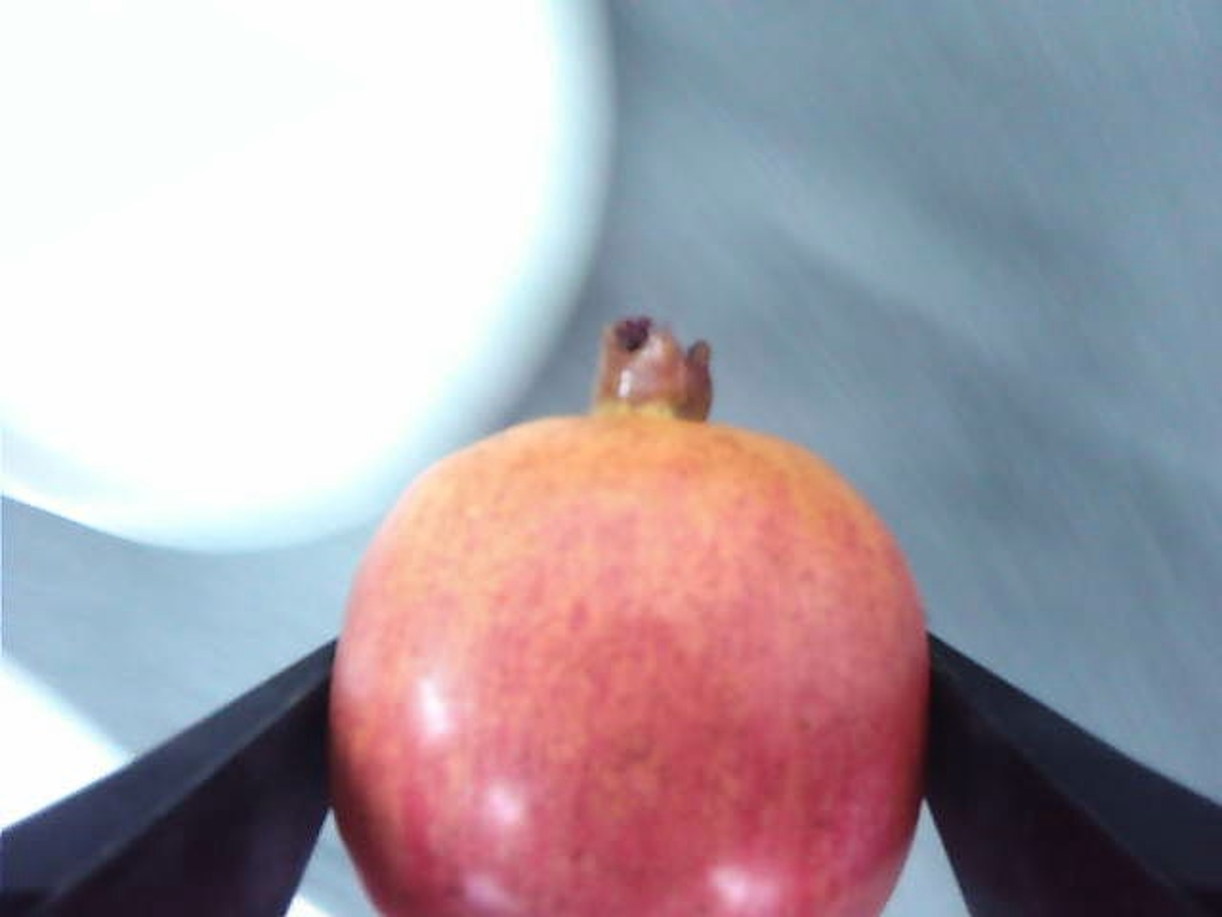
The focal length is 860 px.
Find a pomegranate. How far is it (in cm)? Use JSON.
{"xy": [631, 688], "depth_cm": 8.1}
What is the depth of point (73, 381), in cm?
21.1
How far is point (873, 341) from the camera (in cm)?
18.8
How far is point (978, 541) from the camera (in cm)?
18.7
